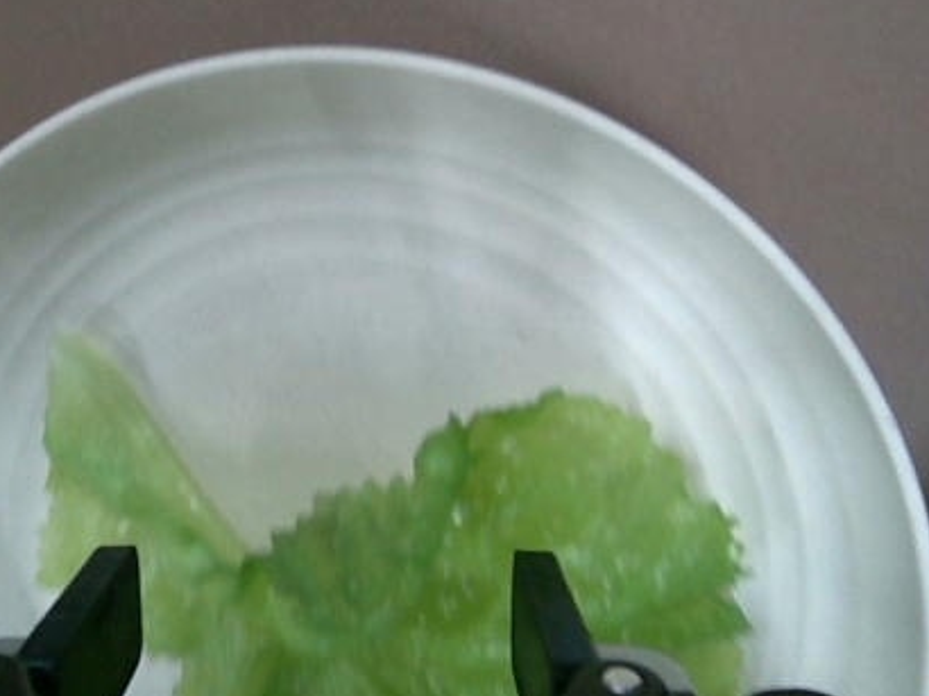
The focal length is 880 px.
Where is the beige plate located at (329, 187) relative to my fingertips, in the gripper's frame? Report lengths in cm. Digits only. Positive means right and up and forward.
0.1, 8.1, 1.6

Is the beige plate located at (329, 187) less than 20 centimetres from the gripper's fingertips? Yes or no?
Yes

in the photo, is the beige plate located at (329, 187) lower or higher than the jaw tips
Higher

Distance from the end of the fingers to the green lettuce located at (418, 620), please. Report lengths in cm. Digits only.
2.3

